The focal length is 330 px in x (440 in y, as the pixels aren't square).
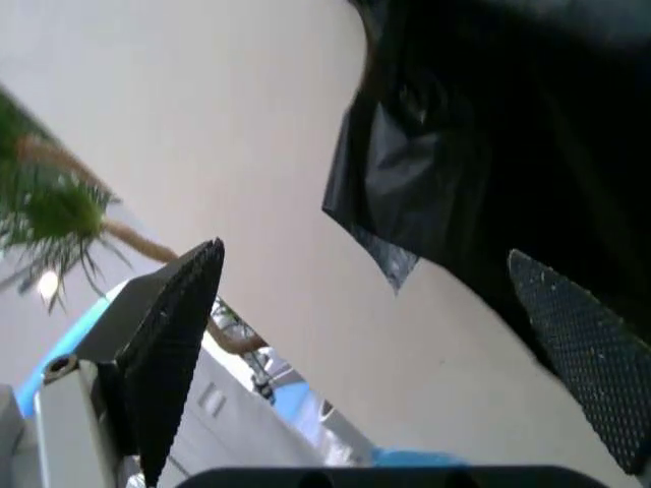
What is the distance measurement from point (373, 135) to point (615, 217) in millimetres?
216

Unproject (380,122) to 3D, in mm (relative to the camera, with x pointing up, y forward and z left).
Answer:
(80, 284, -51)

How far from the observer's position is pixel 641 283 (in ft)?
0.969

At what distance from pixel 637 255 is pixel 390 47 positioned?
0.259 m

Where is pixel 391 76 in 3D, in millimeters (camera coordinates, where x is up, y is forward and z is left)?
(108, 279, -59)

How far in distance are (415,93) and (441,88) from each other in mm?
21

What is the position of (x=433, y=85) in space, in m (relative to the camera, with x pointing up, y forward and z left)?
(0.098, 0.269, -0.092)

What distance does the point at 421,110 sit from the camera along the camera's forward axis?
27.3 centimetres

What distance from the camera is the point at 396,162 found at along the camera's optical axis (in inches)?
10.99

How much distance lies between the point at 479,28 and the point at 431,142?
7.1cm

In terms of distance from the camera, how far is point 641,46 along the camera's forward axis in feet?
0.706

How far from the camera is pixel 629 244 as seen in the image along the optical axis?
0.286 meters

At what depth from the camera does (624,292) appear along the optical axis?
0.304 meters

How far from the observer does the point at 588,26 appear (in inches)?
8.54

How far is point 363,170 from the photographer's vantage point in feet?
0.956

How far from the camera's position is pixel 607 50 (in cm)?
22.2
